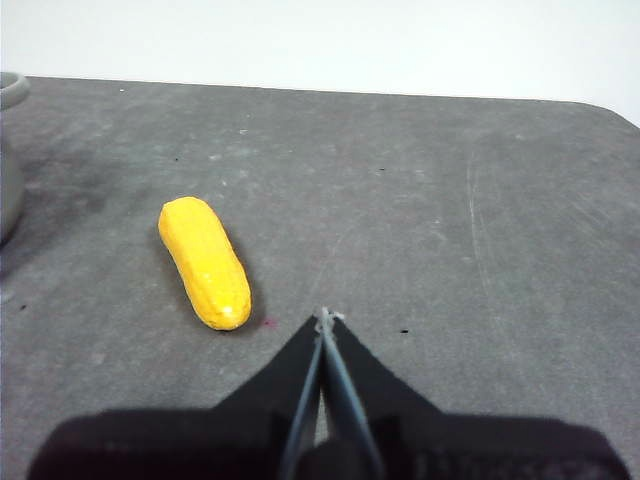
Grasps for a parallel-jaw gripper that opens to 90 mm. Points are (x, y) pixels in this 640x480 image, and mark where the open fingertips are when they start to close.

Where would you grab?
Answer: [[163, 286], [248, 261]]

